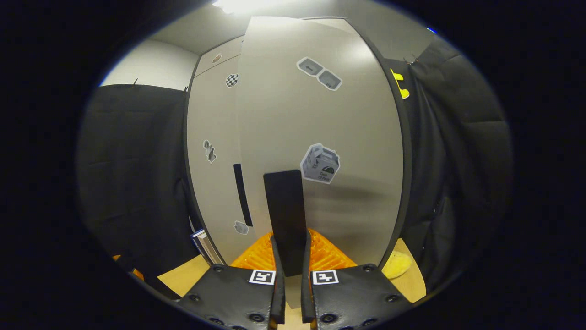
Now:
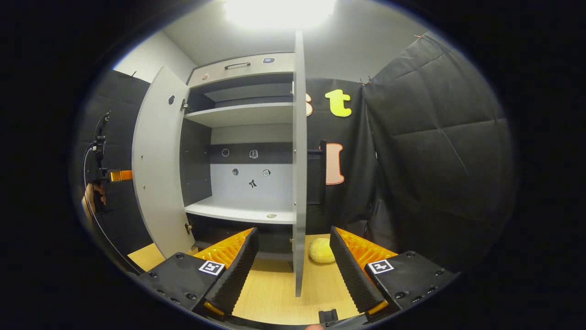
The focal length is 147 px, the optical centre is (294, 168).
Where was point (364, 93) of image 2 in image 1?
[414, 73]
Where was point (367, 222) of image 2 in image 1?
[430, 223]
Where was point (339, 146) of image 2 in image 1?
hidden
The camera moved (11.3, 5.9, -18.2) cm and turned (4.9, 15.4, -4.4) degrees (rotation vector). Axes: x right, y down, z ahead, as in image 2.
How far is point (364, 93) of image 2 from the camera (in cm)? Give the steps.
In image 1: (414, 73)
Lens distortion: too large to triangulate
Depth by eye ≈ 88.9 cm
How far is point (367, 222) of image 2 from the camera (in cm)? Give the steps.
In image 1: (430, 223)
Lens distortion: too large to triangulate
Depth by eye ≈ 86.4 cm
